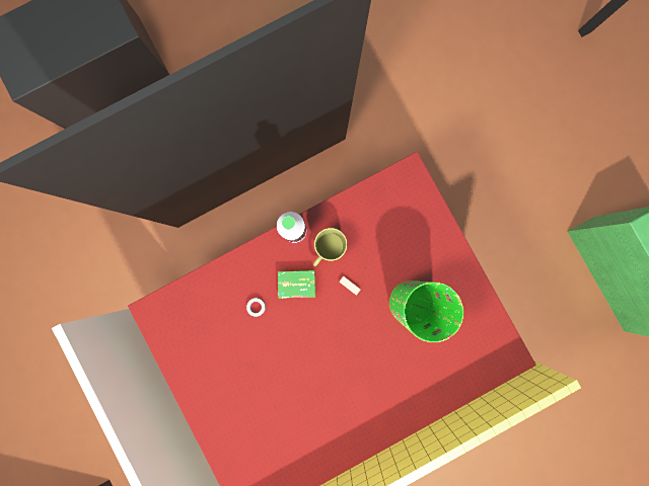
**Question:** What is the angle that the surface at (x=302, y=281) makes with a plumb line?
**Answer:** 90°

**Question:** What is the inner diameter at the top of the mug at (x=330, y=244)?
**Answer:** 8 cm

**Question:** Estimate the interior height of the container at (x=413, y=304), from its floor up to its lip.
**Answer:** 23 cm

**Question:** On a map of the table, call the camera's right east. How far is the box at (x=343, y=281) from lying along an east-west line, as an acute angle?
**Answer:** 38°

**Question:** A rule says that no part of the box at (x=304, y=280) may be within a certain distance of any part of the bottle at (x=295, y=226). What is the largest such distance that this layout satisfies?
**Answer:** 8 cm

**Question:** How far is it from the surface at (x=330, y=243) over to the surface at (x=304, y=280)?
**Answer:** 13 cm

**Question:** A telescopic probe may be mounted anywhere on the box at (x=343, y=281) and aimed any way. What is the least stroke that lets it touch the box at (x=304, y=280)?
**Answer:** 7 cm

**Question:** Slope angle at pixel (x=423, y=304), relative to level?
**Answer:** 0°

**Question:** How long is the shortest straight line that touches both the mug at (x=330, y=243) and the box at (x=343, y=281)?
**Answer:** 5 cm

